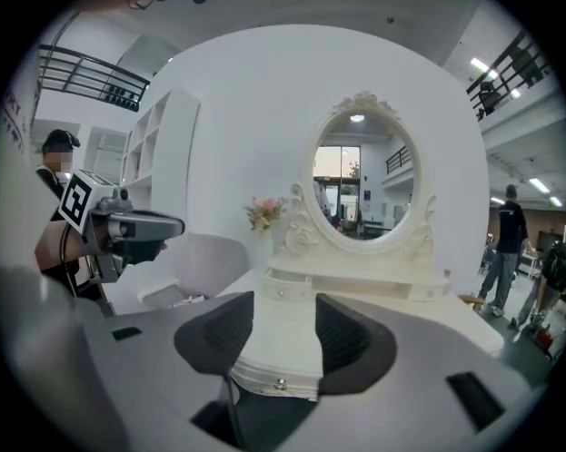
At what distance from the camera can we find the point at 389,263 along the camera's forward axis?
1.564ft

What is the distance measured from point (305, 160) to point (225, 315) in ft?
1.91

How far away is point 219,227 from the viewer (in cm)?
76.0

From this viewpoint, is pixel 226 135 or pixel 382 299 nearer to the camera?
pixel 382 299

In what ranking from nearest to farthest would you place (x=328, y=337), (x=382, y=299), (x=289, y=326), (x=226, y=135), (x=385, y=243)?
(x=328, y=337)
(x=289, y=326)
(x=382, y=299)
(x=385, y=243)
(x=226, y=135)

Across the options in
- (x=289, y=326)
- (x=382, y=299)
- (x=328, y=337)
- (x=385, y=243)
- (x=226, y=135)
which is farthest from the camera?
(x=226, y=135)

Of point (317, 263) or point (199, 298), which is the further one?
point (199, 298)

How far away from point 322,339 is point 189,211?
1028 mm

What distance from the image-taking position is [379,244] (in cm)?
48.3

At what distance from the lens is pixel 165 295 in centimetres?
65.8

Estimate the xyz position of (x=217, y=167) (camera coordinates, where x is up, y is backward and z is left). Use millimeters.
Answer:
(346, -728, 386)

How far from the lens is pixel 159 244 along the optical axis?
0.17m

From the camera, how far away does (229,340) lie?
0.232 ft

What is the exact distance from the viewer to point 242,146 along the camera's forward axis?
2.186 feet

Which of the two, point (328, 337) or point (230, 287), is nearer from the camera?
point (328, 337)

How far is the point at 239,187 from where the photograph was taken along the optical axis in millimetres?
693

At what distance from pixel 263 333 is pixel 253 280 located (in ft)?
0.88

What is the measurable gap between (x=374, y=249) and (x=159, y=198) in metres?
1.15

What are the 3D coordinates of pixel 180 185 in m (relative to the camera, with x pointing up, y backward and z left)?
(0.269, -0.772, 0.686)

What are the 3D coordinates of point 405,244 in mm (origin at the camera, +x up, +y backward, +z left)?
(-77, -449, -504)

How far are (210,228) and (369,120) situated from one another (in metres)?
1.02

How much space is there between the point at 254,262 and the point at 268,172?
1.523 ft

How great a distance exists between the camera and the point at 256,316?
1.161 feet
